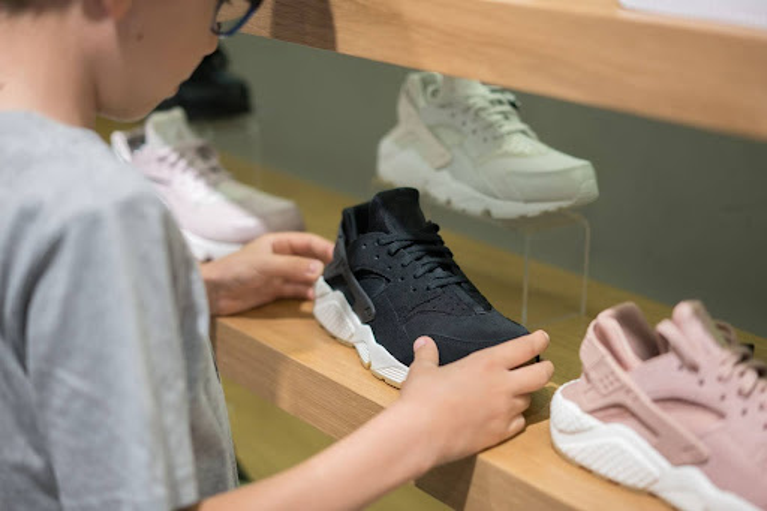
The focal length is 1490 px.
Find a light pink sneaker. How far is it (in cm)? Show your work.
Location: (188, 186)
Edge pixels: (140, 129), (237, 249)
Apparent size = √((237 - 140)² + (249 - 129)²) = 154 px
Physical size ≈ 18.2 cm
Distance = focal length · physical size / apparent size = 1490 · 18.2 / 154 = 176.1 cm
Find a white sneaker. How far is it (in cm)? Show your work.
Location: (477, 152)
Edge pixels: (397, 116), (593, 200)
Apparent size = √((593 - 397)² + (200 - 116)²) = 213 px
Physical size ≈ 22.9 cm
Distance = focal length · physical size / apparent size = 1490 · 22.9 / 213 = 160.2 cm
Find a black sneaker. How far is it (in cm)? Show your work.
Location: (402, 289)
Edge pixels: (339, 230), (468, 354)
Apparent size = √((468 - 339)² + (354 - 230)²) = 179 px
Physical size ≈ 16.7 cm
Distance = focal length · physical size / apparent size = 1490 · 16.7 / 179 = 139.0 cm
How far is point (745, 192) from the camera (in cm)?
159.7
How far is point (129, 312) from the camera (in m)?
1.055
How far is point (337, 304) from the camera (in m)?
1.446
